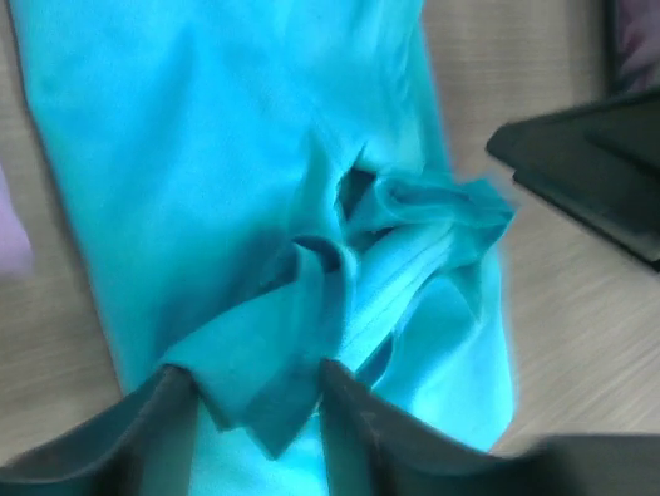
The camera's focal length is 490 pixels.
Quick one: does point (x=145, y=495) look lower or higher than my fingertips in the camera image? lower
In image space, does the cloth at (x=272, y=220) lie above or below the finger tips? above
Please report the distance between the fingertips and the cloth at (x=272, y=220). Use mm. 69 millimeters
